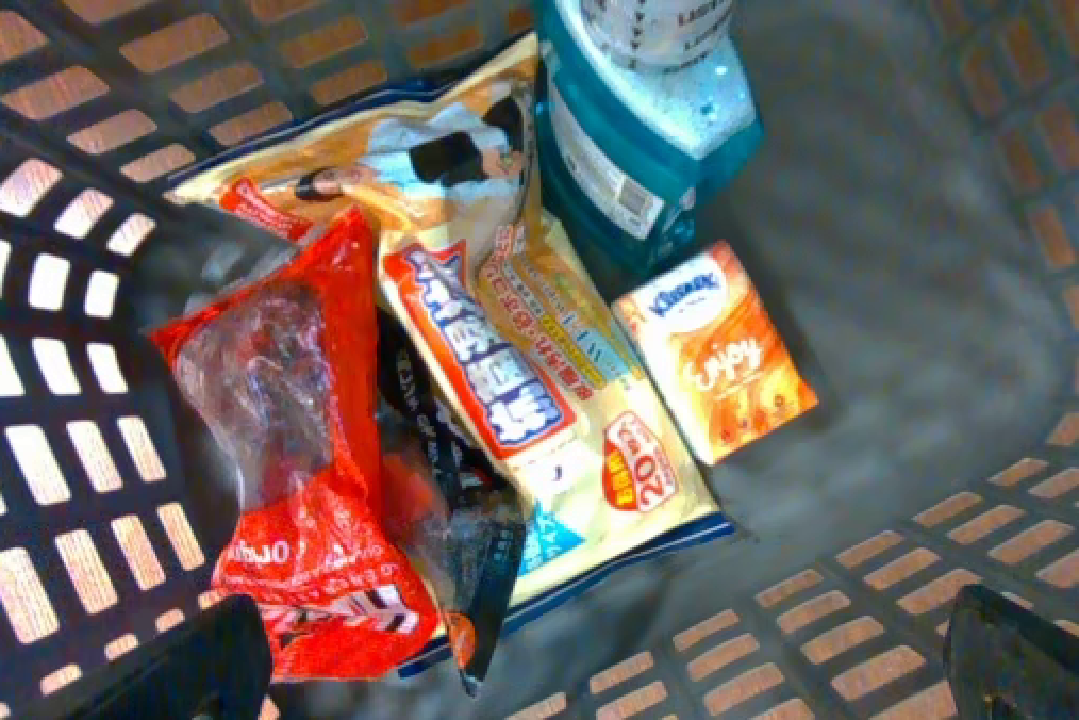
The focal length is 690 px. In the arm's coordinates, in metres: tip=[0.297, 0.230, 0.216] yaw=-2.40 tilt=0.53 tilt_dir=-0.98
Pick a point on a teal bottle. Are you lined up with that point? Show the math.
Teal bottle: pixel (650, 128)
Going straight down, the gripper lands at: (573, 512)
Offset right in the picture ≈ 0.015 m
Offset up in the picture ≈ 0.099 m
Picture right, in the arm's axes = (cos(yaw), sin(yaw)) = (cos(-2.40), sin(-2.40)) = (-0.737, -0.675)
Picture up, in the arm's axes = (-sin(yaw), cos(yaw)) = (0.675, -0.737)
Move = offset right × picture right + offset up × picture up = 0.015 × (-0.737, -0.675) + 0.099 × (0.675, -0.737) = (0.056, -0.083) m
Goal = tip + move = (0.297, 0.230) + (0.056, -0.083) = (0.353, 0.147) m
Length of the move = √(0.056² + (-0.083)²) = 0.100 m
Lined up (within 0.02 m)? 0.100 ≥ 0.02, so no
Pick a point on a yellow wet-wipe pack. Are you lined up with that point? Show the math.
Yellow wet-wipe pack: pixel (494, 301)
Going straight down, the gripper lands at: (573, 512)
Offset right in the picture ≈ -0.029 m
Offset up in the picture ≈ 0.074 m
Picture right, in the arm's axes = (cos(yaw), sin(yaw)) = (cos(-2.40), sin(-2.40)) = (-0.737, -0.675)
Picture up, in the arm's axes = (-sin(yaw), cos(yaw)) = (0.675, -0.737)
Move = offset right × picture right + offset up × picture up = -0.029 × (-0.737, -0.675) + 0.074 × (0.675, -0.737) = (0.071, -0.035) m
Goal = tip + move = (0.297, 0.230) + (0.071, -0.035) = (0.368, 0.195) m
Length of the move = √(0.071² + (-0.035)²) = 0.079 m
Lined up (within 0.02 m)? 0.079 ≥ 0.02, so no
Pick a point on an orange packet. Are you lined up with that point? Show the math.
Orange packet: pixel (692, 318)
Going straight down, the gripper lands at: (573, 512)
Offset right in the picture ≈ 0.044 m
Offset up in the picture ≈ 0.069 m
Picture right, in the arm's axes = (cos(yaw), sin(yaw)) = (cos(-2.40), sin(-2.40)) = (-0.737, -0.675)
Picture up, in the arm's axes = (-sin(yaw), cos(yaw)) = (0.675, -0.737)
Move = offset right × picture right + offset up × picture up = 0.044 × (-0.737, -0.675) + 0.069 × (0.675, -0.737) = (0.014, -0.081) m
Goal = tip + move = (0.297, 0.230) + (0.014, -0.081) = (0.311, 0.149) m
Length of the move = √(0.014² + (-0.081)²) = 0.082 m
Lined up (within 0.02 m)? 0.082 ≥ 0.02, so no
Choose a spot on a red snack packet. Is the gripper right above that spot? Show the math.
Red snack packet: pixel (273, 361)
Going straight down, the gripper lands at: (573, 512)
Offset right in the picture ≈ -0.093 m
Offset up in the picture ≈ 0.048 m
Picture right, in the arm's axes = (cos(yaw), sin(yaw)) = (cos(-2.40), sin(-2.40)) = (-0.737, -0.675)
Picture up, in the arm's axes = (-sin(yaw), cos(yaw)) = (0.675, -0.737)
Move = offset right × picture right + offset up × picture up = -0.093 × (-0.737, -0.675) + 0.048 × (0.675, -0.737) = (0.101, 0.027) m
Goal = tip + move = (0.297, 0.230) + (0.101, 0.027) = (0.398, 0.257) m
Length of the move = √(0.101² + 0.027²) = 0.105 m
Lined up (within 0.02 m)? 0.105 ≥ 0.02, so no
